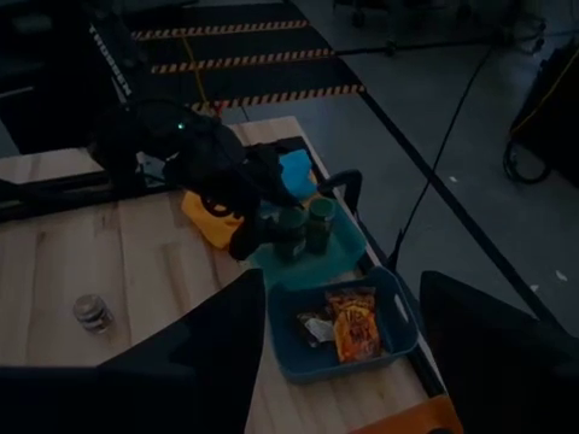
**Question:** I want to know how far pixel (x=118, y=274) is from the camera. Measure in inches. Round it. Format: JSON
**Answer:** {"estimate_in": 26}

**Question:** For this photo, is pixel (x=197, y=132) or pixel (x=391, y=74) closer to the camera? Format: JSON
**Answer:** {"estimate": "pixel (x=197, y=132)"}

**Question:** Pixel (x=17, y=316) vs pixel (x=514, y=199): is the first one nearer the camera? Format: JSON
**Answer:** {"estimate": true}

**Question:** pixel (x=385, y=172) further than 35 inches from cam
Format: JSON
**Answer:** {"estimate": true}

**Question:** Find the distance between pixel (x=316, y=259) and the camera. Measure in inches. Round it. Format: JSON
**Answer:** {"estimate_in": 27}

